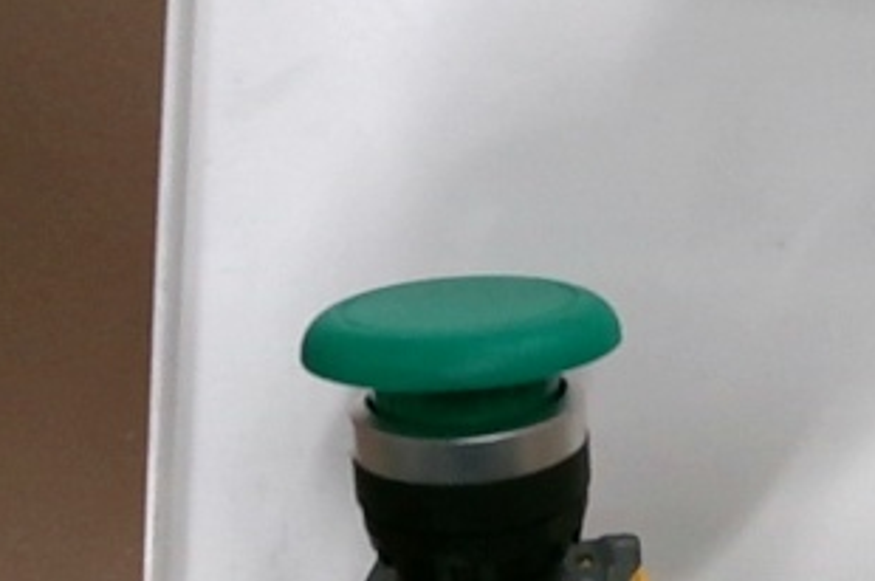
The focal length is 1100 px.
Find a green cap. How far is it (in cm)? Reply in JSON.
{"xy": [455, 356], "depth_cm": 12.6}
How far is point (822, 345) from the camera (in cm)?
19.0
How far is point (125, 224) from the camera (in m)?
0.25
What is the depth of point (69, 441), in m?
0.26
